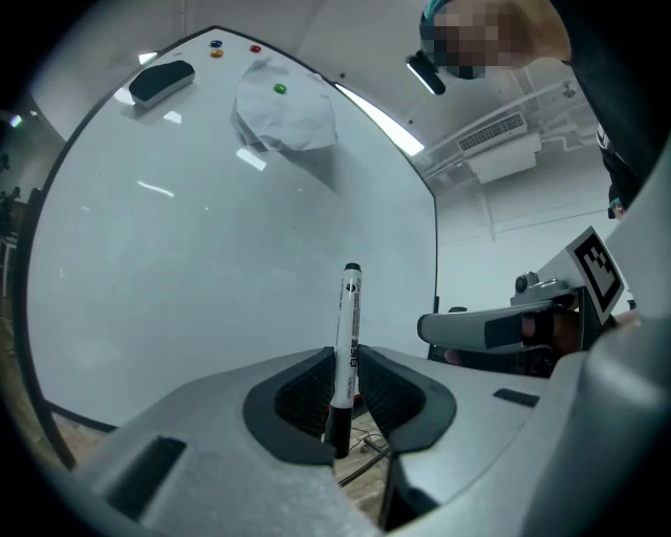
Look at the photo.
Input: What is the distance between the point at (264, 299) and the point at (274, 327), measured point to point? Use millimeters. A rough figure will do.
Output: 49 mm
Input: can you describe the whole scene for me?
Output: a gripper is holding a white and black marker in front of a big whiteboard, which has an eraser, a white sheet or cloth and some small colored magnets near the top. on the right there's a person with a blurred face wearing something on their head, and another handheld device with a square black and white tag. it all seems to be indoors, with bright ceiling lights and an air vent overhead.
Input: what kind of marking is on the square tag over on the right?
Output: a black and white blocky marker pattern
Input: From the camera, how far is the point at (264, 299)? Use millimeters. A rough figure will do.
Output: 228 mm
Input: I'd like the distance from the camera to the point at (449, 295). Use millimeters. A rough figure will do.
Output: 2083 mm
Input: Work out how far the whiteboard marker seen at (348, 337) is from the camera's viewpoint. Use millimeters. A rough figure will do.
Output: 112 mm
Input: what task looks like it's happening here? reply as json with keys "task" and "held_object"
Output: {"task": "getting ready to write or draw on the whiteboard", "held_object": "marker"}
